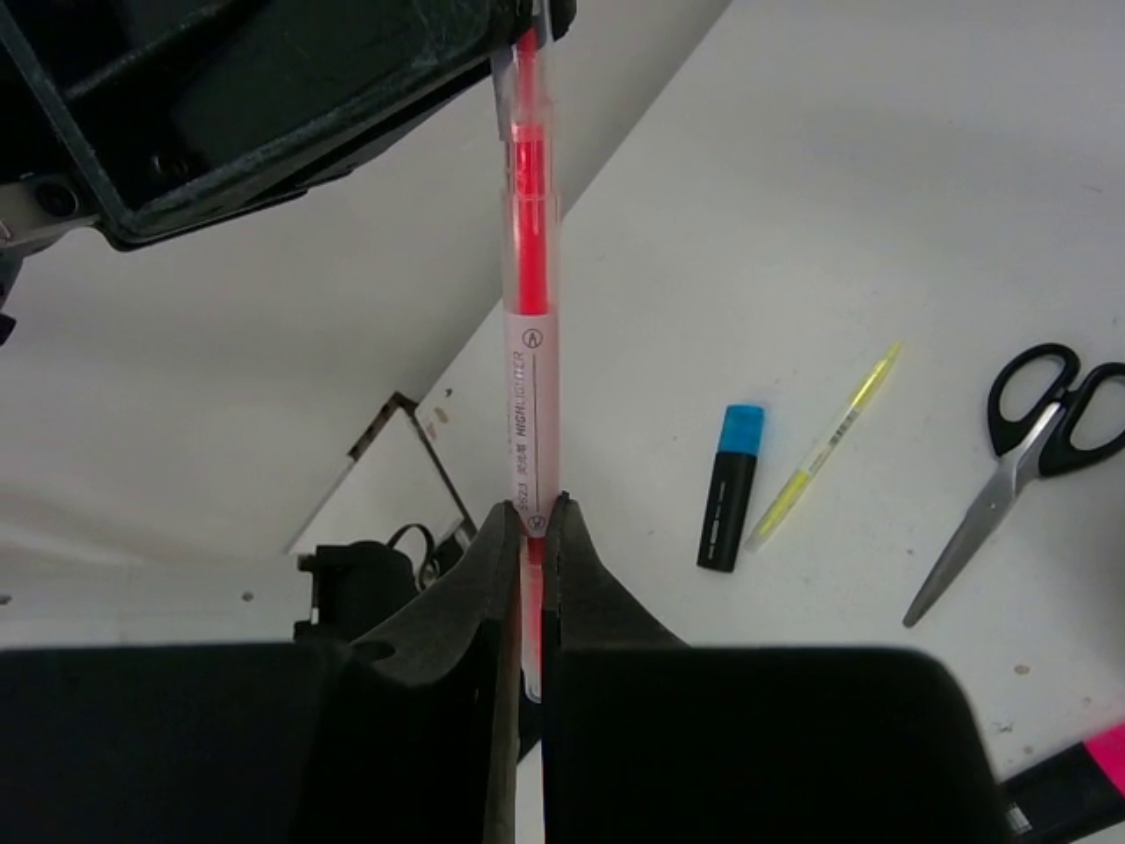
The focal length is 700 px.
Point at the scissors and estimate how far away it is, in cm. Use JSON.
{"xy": [1032, 447], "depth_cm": 32.9}
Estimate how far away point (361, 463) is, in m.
0.753
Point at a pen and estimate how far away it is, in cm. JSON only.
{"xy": [798, 482], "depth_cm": 40.5}
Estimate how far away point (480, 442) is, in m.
0.629
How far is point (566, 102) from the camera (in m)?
0.654
